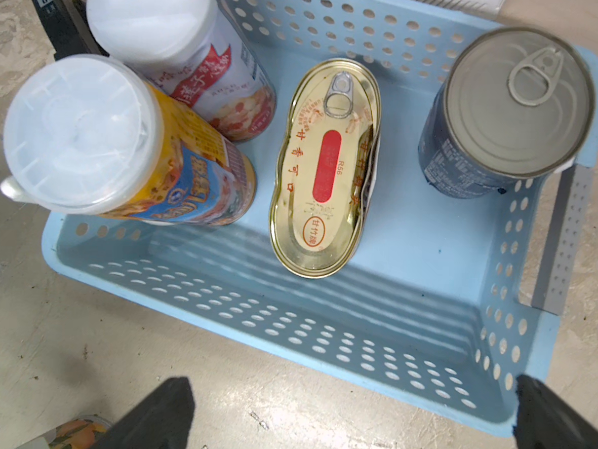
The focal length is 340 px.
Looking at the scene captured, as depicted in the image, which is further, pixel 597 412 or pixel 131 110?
pixel 597 412

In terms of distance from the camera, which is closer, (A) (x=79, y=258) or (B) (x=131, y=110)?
(B) (x=131, y=110)

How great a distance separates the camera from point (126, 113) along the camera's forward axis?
162 millimetres

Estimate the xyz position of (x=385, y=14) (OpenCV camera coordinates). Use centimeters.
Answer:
(5.7, -12.9, 21.1)

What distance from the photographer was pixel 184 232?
0.308 metres

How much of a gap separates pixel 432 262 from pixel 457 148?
0.119 m

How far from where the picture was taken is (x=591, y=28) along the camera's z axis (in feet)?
0.814

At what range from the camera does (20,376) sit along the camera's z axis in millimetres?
330

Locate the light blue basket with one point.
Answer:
[345,328]

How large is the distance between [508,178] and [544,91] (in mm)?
45

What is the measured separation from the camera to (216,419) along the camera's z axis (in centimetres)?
29.1

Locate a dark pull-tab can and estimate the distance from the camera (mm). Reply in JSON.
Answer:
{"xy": [509, 111], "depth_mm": 159}

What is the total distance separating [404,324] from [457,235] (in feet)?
0.255

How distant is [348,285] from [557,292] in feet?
0.479

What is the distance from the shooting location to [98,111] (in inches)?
6.45

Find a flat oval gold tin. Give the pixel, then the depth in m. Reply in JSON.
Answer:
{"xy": [325, 169], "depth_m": 0.243}

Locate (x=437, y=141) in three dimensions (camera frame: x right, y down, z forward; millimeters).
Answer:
(84, -47, 193)

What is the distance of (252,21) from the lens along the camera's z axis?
10.99 inches

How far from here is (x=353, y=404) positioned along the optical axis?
269 millimetres
